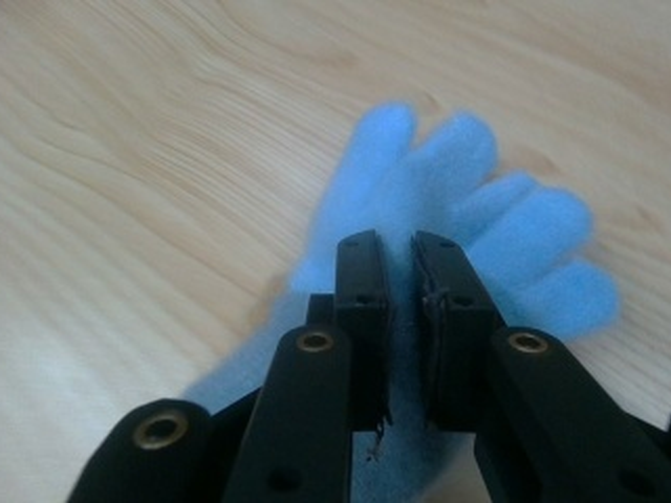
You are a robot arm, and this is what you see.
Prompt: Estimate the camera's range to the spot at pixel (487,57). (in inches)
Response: Maybe 7.3 inches.

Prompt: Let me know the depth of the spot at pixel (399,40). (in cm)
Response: About 19.4 centimetres from the camera.

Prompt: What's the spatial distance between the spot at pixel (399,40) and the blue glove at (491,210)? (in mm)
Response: Close to 94 millimetres.

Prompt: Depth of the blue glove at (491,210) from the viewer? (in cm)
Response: Depth: 14.6 centimetres.

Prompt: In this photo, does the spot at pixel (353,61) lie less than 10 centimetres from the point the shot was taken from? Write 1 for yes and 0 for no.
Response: 0

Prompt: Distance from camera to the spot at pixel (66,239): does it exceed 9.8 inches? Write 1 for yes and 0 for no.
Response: 0

